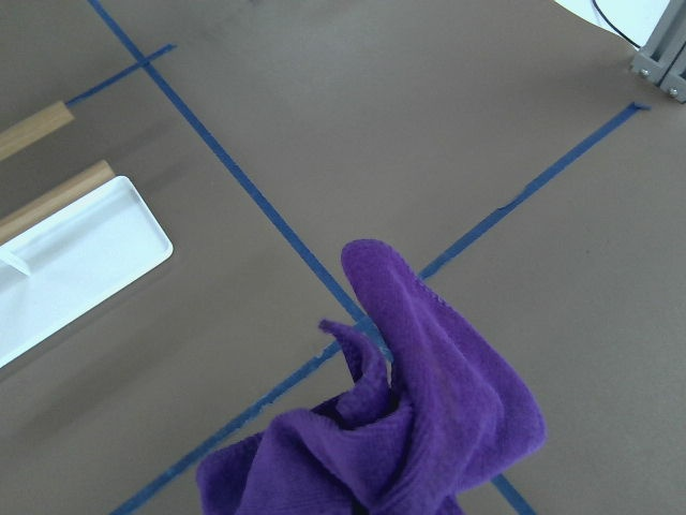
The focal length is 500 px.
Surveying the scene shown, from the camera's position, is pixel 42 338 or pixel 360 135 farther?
pixel 360 135

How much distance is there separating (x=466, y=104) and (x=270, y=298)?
27.8 centimetres

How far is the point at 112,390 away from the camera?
40.1 centimetres

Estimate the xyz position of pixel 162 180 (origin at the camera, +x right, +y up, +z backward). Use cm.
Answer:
(-18.0, 7.4, -49.0)

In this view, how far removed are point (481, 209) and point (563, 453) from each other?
0.682 ft

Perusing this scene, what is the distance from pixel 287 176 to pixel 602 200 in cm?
29.0

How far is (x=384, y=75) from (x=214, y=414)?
14.76 inches

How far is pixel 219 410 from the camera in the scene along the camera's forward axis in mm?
387

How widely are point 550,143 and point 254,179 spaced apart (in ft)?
0.939

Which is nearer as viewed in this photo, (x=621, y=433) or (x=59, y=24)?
(x=621, y=433)

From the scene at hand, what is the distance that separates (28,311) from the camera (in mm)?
439

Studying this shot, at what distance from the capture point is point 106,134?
1.715ft

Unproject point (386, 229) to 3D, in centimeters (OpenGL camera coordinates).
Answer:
(3.8, 2.4, -44.7)

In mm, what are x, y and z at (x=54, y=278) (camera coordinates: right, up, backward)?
(-265, -21, -452)

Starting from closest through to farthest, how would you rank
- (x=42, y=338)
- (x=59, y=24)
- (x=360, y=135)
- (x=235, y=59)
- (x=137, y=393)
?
(x=137, y=393) < (x=42, y=338) < (x=360, y=135) < (x=235, y=59) < (x=59, y=24)

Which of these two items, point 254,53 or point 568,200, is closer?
point 568,200

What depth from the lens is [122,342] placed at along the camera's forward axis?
0.418m

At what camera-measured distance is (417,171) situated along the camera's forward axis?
472 millimetres

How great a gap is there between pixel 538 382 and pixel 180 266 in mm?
315

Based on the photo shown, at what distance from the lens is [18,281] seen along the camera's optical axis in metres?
0.453

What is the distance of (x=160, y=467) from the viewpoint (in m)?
0.372

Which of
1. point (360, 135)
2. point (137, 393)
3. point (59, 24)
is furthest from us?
point (59, 24)

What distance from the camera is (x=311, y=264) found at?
0.437m
